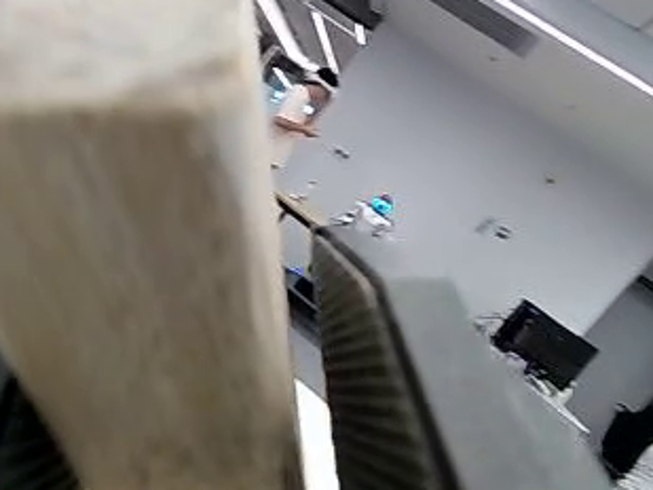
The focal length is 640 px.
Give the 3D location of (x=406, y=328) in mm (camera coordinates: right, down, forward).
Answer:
(8, 8, 67)

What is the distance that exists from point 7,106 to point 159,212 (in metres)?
0.014

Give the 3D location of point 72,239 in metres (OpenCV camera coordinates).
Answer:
(-0.021, 0.000, 0.051)

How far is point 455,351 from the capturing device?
0.066 m

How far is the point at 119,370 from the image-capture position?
0.194 ft

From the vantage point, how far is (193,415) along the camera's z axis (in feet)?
0.207

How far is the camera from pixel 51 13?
52mm

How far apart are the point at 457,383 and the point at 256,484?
2.5cm

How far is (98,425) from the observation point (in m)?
0.063

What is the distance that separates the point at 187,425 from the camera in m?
0.064

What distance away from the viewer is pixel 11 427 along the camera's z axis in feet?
0.186

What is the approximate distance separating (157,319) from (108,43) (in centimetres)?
2.4

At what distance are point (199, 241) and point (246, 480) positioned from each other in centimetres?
3.2

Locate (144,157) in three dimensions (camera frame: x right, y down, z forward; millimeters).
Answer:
(-14, -7, 47)

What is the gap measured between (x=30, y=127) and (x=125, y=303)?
0.059 feet

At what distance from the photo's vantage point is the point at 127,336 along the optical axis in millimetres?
57

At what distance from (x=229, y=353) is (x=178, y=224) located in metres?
0.015

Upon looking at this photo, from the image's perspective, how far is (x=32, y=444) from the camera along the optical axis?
0.201 ft
